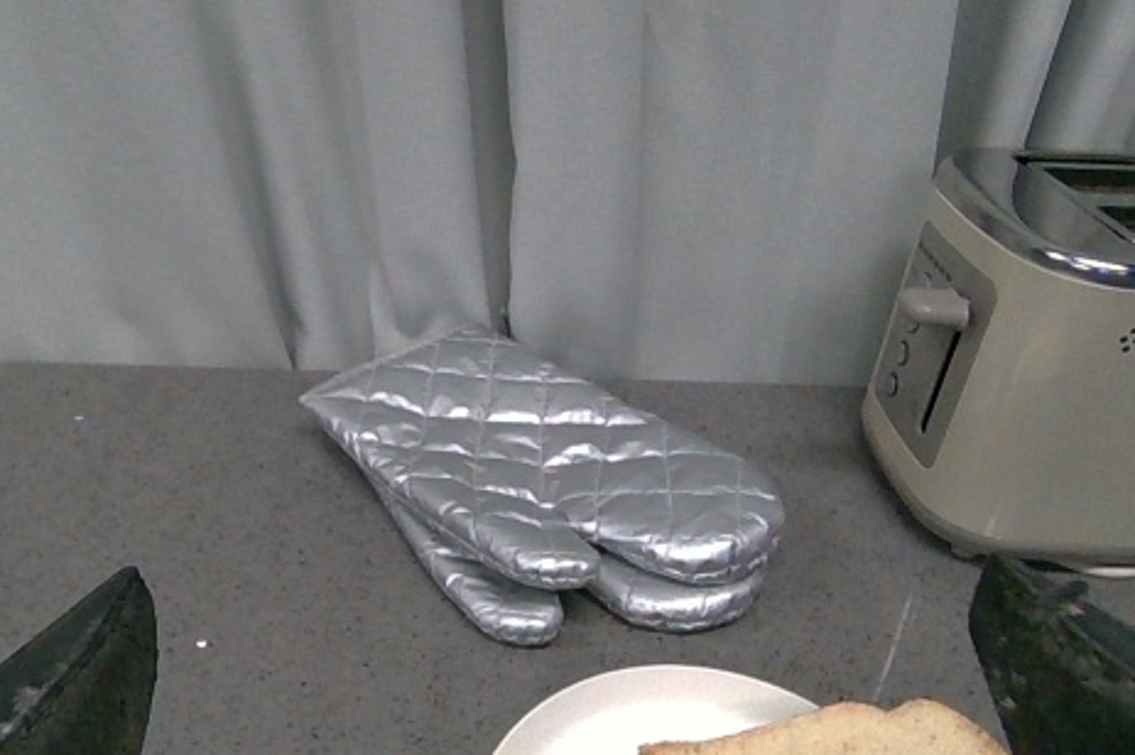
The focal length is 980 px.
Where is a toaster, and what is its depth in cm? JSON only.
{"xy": [1057, 390], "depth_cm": 46.1}
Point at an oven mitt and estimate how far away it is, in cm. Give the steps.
Position in the image: (518, 464)
Edges: (333, 378), (753, 595)
Size in pixels = √((753 − 333)² + (595 − 378)²) = 473 px
Physical size ≈ 28.0 cm
Depth = focal length × physical size / size in pixels = 980 × 28.0 / 473 = 58.0 cm
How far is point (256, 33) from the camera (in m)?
0.584
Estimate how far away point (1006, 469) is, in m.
0.491
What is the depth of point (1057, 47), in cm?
56.9
